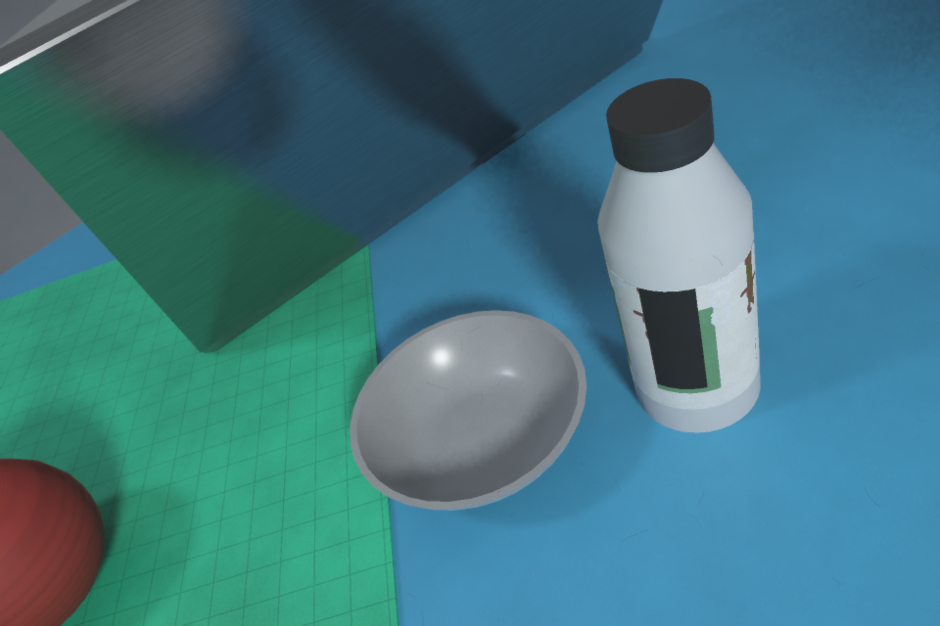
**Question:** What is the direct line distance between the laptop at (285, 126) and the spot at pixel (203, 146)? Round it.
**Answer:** Between the laptop at (285, 126) and the spot at pixel (203, 146), the distance is 4 cm.

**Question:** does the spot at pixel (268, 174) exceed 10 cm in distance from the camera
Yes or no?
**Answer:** yes

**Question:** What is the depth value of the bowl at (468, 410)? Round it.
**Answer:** From the lens, the bowl at (468, 410) is about 32 cm away.

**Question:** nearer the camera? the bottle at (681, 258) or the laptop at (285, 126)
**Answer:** Of the bottle at (681, 258) and the laptop at (285, 126), the shallower in depth is the bottle.

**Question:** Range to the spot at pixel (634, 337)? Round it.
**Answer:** The z-distance from the camera to the spot at pixel (634, 337) is 26 cm.

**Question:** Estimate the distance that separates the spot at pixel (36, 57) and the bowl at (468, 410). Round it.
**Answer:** The 3D distance between the spot at pixel (36, 57) and the bowl at (468, 410) comes to 20 cm.

